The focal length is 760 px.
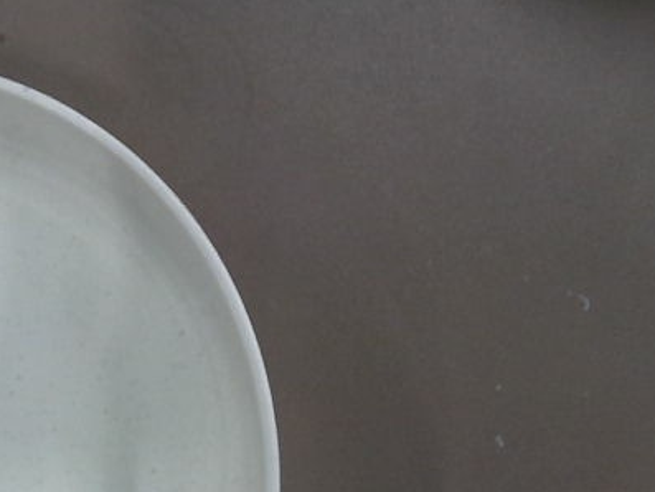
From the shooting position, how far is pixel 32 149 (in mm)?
196

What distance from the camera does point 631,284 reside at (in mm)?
201

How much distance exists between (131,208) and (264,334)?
48mm

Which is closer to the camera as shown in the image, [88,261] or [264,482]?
[264,482]

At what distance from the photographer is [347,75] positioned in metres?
0.207

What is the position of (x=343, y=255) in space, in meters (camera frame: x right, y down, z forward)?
(0.004, 0.002, 0.202)

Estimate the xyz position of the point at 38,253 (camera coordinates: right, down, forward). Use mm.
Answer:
(-79, 2, 203)

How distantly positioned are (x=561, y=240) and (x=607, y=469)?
58 millimetres

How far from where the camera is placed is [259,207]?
20.4 cm

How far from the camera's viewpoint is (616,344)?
0.200 m

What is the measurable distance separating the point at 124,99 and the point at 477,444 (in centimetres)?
13.1

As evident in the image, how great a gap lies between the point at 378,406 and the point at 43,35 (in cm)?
13.8

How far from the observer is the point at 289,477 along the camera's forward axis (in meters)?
0.198

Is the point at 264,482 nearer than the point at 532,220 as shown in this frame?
Yes

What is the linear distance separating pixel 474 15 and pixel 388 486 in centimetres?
12.5

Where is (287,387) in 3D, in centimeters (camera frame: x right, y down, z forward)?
(-1.0, 3.7, 20.0)

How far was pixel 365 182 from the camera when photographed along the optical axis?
204mm

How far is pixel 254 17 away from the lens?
0.684 ft

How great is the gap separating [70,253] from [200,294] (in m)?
0.042

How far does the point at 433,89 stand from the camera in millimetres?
206
